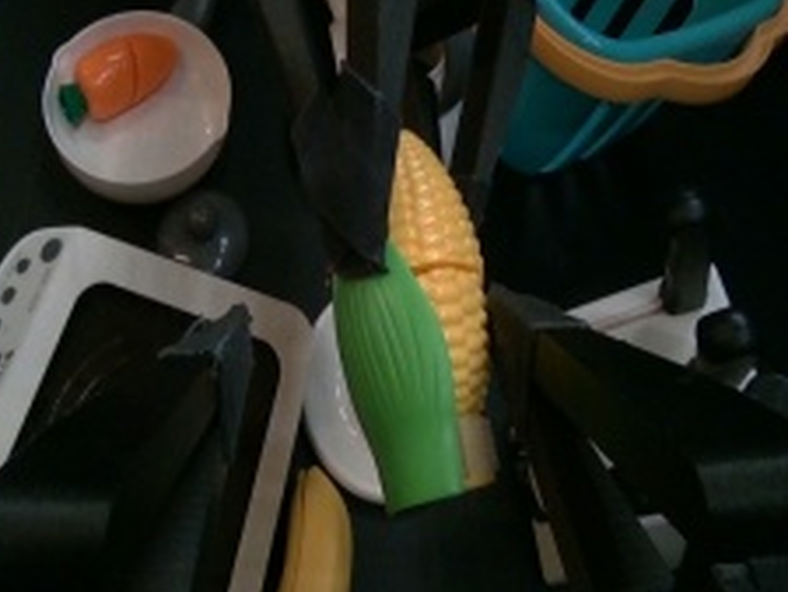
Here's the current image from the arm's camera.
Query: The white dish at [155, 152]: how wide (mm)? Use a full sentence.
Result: From the image, the width of the white dish at [155, 152] is estimated at 112 mm.
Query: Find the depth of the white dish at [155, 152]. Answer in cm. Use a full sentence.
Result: From the viewpoint of this photo, the white dish at [155, 152] is 34.7 cm away.
